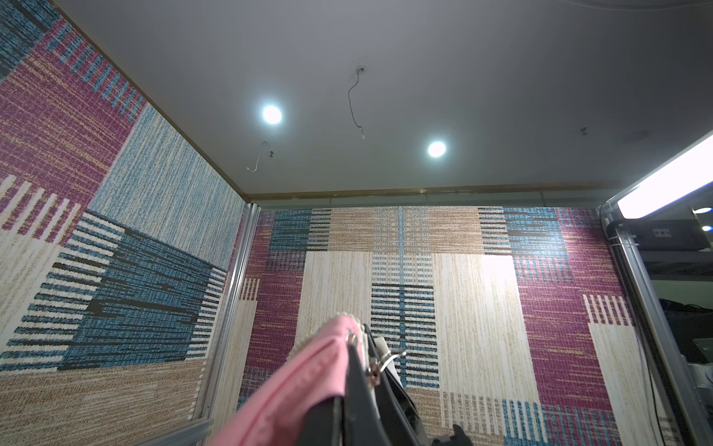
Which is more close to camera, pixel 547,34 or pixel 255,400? pixel 255,400
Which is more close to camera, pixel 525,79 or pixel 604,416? pixel 604,416
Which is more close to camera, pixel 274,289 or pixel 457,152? pixel 274,289
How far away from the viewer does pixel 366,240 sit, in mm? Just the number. 732
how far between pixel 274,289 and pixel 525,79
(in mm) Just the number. 1849
